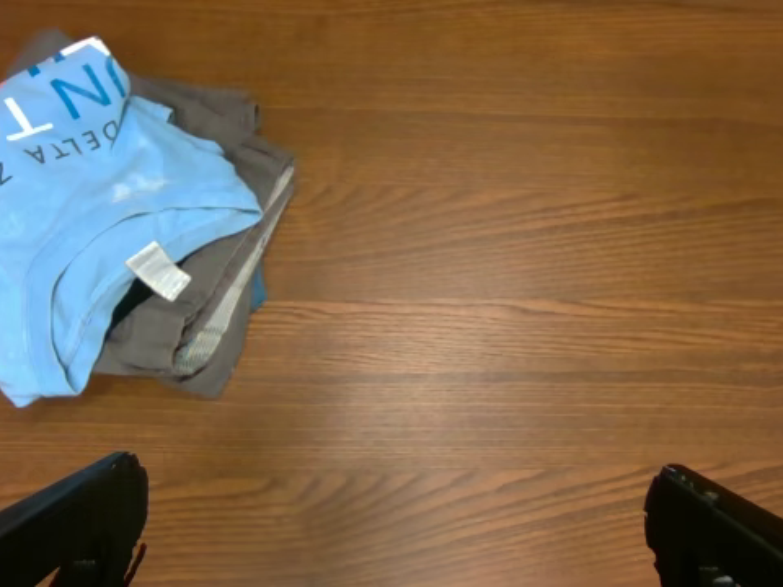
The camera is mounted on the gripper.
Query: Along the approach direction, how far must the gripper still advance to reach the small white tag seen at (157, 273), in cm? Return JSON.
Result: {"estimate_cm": 31}
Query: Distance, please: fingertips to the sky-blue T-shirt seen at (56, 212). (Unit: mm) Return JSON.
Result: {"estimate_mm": 392}
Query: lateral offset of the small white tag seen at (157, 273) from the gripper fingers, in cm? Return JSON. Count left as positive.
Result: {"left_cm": 19}
